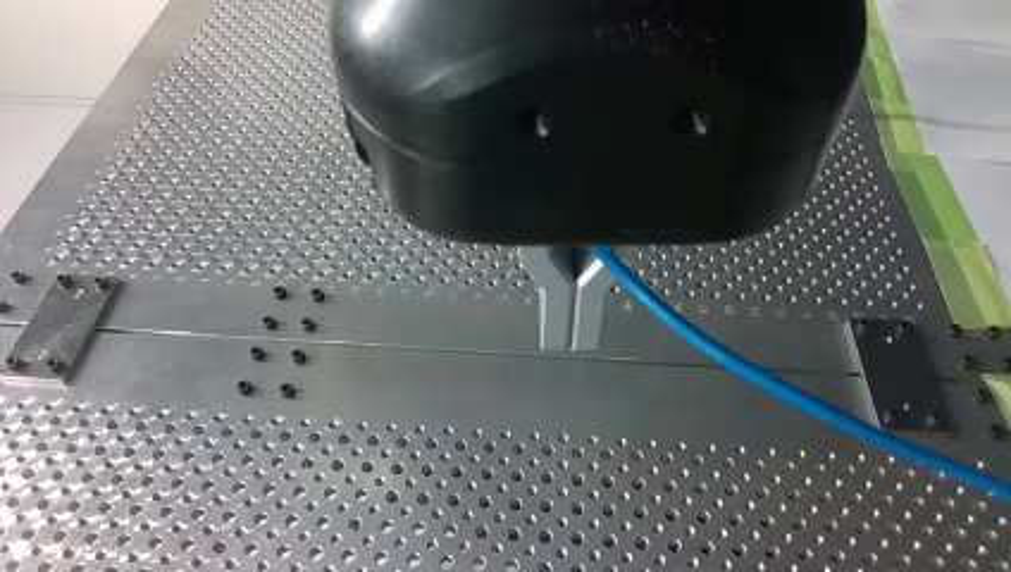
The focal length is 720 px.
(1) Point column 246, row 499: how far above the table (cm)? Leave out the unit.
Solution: 0.0
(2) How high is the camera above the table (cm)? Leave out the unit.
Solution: 43.9
